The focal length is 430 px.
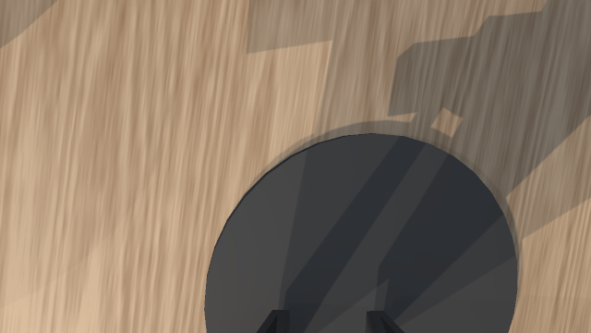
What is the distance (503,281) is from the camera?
13.7cm

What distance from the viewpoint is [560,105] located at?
0.458 ft

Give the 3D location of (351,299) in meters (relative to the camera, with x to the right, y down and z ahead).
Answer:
(0.017, 0.040, 0.128)

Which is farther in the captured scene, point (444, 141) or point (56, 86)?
point (444, 141)

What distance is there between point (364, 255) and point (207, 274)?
4.6 centimetres

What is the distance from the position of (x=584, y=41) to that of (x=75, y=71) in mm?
154

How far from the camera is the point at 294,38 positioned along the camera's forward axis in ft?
0.398

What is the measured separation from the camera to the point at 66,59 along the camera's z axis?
0.111 m

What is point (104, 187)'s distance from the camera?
0.116 metres

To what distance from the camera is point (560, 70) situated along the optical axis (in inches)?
5.44

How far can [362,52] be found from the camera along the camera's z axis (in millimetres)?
125

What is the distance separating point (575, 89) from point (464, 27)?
0.044 meters

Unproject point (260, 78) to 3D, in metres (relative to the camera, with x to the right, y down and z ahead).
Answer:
(-0.010, -0.025, 0.121)

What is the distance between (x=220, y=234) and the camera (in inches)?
4.83

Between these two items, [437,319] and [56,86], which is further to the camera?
[437,319]

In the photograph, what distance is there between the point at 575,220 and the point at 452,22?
0.079 meters
